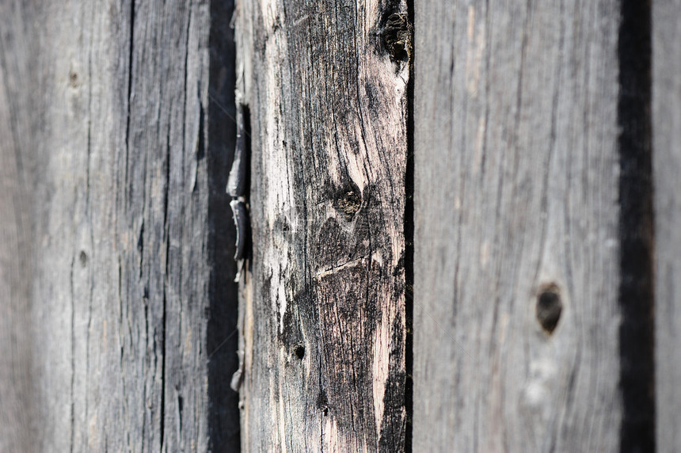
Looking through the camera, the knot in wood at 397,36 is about 27.7 cm away.
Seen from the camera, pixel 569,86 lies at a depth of 19.9 cm.
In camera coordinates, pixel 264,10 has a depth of 32.9 cm.
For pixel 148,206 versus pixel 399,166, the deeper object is pixel 148,206.
